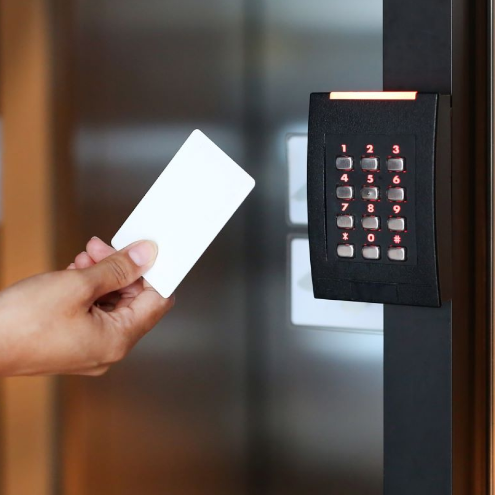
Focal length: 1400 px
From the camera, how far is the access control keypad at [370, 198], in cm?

78.1 cm

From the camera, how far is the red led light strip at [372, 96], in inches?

30.7 in

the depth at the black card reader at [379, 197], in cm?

77.9 cm

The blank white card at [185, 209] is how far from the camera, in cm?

89.7 cm

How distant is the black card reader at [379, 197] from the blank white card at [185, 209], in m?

0.162 m

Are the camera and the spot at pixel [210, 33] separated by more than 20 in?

yep

